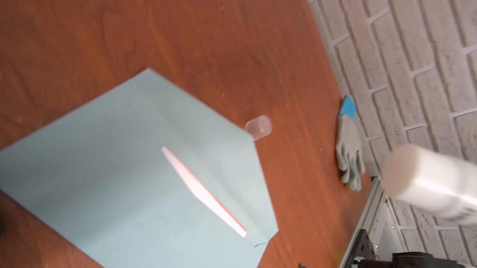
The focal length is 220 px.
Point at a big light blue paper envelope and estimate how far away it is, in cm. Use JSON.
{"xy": [107, 187], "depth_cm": 16.8}
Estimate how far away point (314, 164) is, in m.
0.399
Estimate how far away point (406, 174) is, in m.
0.087
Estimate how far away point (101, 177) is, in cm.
16.7
